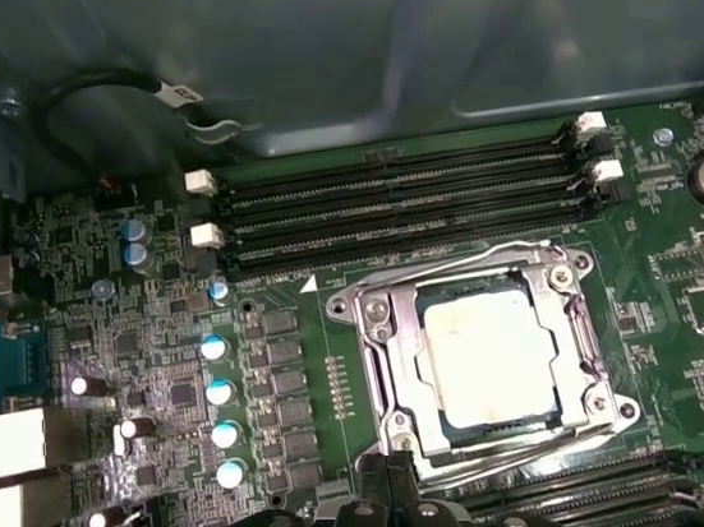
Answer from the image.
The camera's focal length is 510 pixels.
[INFO] lens-to-spot at pixel <555, 400> distance: 6.8 inches.
[INFO] the spot at pixel <222, 267> depth value: 6.7 inches.
[INFO] the spot at pixel <138, 47> vs the cpu at <491, 355> nearer camera: The spot at pixel <138, 47>.
[INFO] viewer distance to the spot at pixel <281, 491>: 6.5 inches.
[INFO] the spot at pixel <420, 342> camera distance: 6.9 inches.
[INFO] viewer distance to the spot at pixel <156, 405>: 6.7 inches.
[INFO] direct distance the cpu at <491, 355>–the spot at pixel <222, 267>: 3.8 inches.
